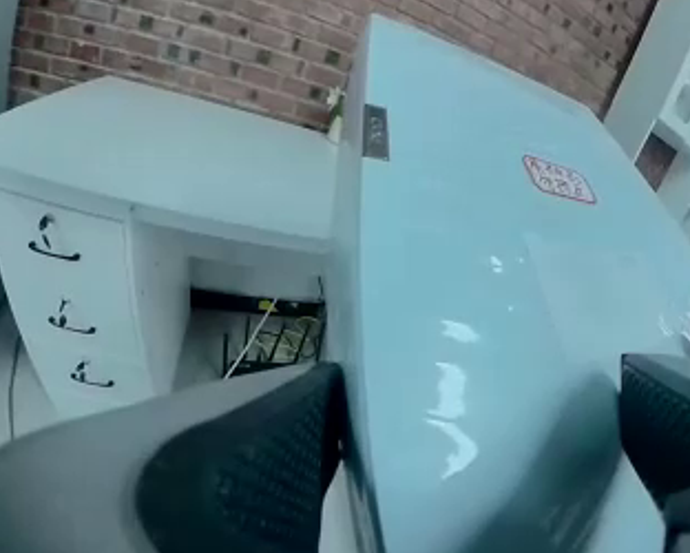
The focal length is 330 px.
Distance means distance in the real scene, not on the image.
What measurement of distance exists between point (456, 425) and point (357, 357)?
0.086 ft

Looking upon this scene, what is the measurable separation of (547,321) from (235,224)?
19.14 inches

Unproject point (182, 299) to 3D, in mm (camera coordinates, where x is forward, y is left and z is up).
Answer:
(1151, 532, -86)

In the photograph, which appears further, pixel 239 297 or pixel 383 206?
pixel 239 297

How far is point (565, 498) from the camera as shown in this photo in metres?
0.064

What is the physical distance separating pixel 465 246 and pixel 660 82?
56.43 inches

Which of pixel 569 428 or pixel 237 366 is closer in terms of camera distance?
pixel 569 428

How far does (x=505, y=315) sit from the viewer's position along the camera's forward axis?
0.087 metres

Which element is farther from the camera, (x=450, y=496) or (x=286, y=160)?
(x=286, y=160)

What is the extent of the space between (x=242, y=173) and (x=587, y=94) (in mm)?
1316

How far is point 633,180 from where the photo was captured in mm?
130

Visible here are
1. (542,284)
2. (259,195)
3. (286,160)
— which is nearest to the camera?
(542,284)

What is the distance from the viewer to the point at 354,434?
74mm

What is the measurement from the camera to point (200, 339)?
3.943 ft

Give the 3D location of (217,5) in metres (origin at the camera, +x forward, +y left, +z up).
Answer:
(0.770, 0.409, 0.695)

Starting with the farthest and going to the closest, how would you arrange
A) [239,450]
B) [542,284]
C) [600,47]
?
[600,47] → [542,284] → [239,450]

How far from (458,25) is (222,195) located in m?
0.876

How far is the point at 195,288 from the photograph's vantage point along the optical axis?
126.1 cm

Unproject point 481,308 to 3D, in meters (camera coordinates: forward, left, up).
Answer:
(0.087, -0.036, -0.010)

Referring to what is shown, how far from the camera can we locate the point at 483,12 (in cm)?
78.9

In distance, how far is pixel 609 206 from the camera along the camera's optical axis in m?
0.111

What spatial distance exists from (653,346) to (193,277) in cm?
131.1

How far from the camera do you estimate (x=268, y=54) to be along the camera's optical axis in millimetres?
865
